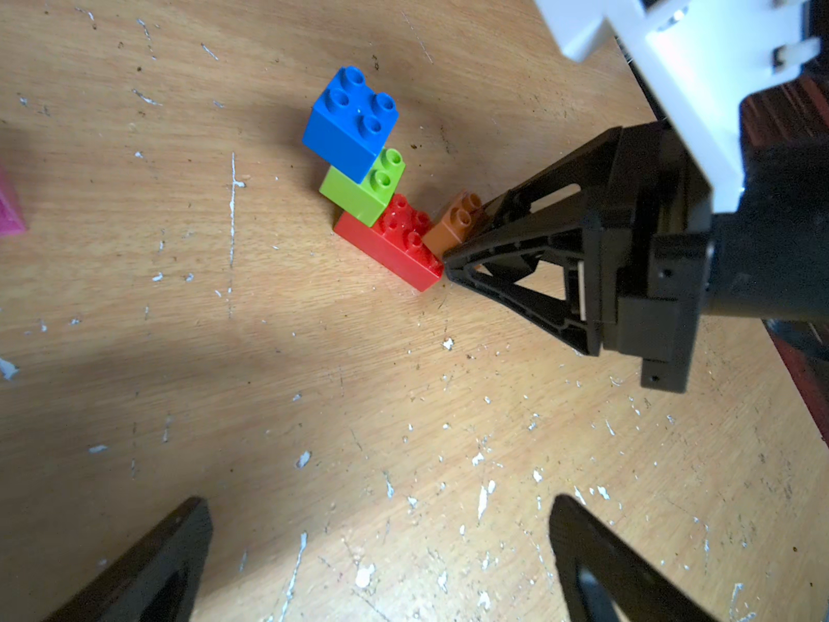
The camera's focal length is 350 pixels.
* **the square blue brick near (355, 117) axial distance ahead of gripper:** 10.7 centimetres
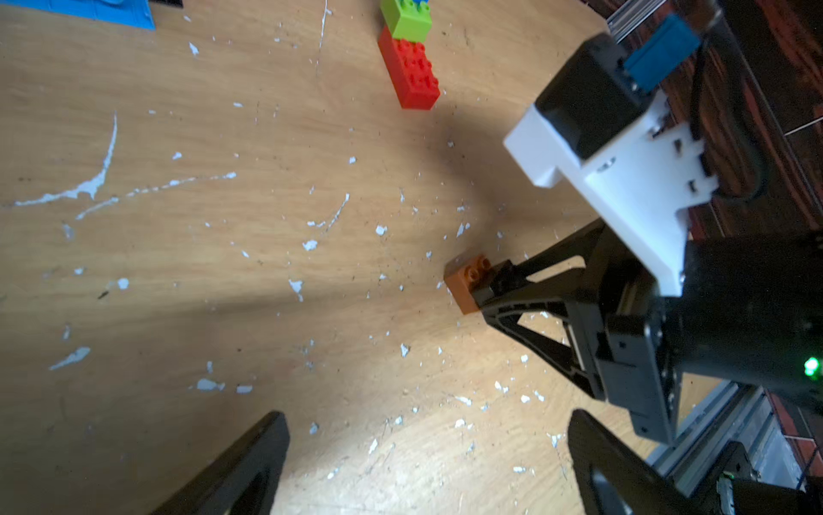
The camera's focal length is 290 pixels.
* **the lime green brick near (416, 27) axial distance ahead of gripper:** 23.3 centimetres
